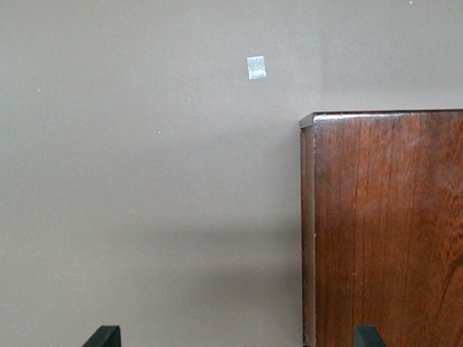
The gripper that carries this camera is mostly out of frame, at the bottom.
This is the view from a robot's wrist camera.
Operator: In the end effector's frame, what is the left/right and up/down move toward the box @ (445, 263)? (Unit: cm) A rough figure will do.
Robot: 18 cm to the right, 3 cm down
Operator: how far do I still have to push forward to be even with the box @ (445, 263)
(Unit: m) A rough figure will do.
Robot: approximately 0.20 m
